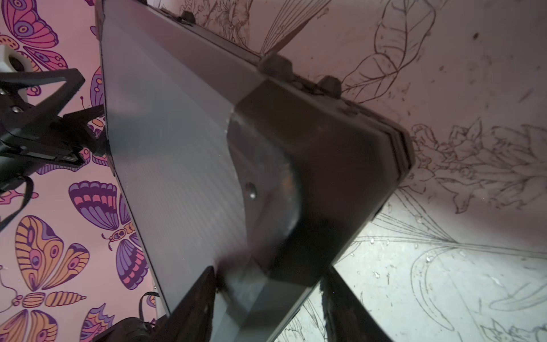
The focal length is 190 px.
Looking through the wrist camera, the vertical separation between the gripper's forward line and the large grey case located at (177, 147) is 4.9cm up.
The lateral correction needed for the large grey case located at (177, 147) is to the left.
The large grey case located at (177, 147) has a depth from the camera of 10.9cm.
